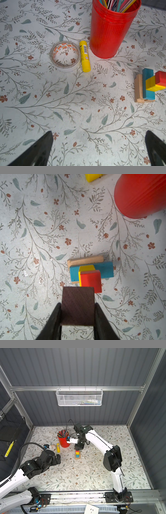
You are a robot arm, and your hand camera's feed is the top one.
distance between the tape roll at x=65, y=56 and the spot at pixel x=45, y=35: 0.101 metres
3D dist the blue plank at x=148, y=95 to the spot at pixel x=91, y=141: 0.198 metres
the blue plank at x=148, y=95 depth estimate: 0.239 metres
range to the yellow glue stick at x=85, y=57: 0.296 metres
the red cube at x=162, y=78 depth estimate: 0.196 metres
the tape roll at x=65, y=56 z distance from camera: 0.326 metres
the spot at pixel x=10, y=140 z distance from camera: 0.257 metres
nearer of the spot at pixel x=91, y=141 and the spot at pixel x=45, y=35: The spot at pixel x=91, y=141
